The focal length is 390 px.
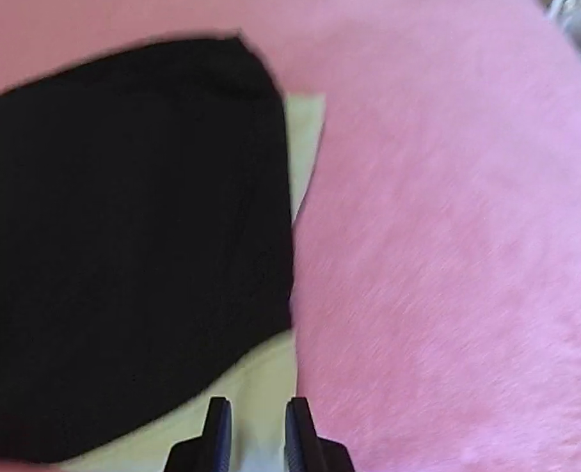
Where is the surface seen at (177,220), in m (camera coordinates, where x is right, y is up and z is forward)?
(-0.062, 0.009, 0.213)

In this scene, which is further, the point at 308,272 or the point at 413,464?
the point at 308,272

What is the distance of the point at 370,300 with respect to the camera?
0.677 ft

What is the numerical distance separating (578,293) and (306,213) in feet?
0.62

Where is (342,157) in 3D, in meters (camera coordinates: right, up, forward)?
(0.033, 0.052, 0.250)

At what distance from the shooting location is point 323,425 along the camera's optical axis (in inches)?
6.98

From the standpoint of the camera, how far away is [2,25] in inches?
16.06

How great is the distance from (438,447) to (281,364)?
3.69 inches

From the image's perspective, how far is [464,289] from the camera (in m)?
0.21

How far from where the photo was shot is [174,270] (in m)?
0.20

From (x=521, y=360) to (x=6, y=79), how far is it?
1.715 feet

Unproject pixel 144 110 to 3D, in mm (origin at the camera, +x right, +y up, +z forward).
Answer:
(-97, 89, 248)

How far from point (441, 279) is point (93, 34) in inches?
15.92

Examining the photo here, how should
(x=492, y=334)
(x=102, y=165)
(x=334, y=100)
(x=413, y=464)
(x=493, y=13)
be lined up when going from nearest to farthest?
(x=413, y=464), (x=492, y=334), (x=102, y=165), (x=334, y=100), (x=493, y=13)

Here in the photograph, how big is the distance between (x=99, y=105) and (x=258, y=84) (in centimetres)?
11.5

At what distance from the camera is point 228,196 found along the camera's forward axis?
0.22 metres

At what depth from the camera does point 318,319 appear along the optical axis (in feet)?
0.66

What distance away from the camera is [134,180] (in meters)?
0.23

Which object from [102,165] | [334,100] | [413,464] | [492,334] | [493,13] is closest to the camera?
[413,464]

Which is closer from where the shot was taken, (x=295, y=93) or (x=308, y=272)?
(x=308, y=272)

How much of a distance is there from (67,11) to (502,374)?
580mm

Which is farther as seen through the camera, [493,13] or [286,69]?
[493,13]

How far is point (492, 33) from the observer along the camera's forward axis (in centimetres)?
33.8
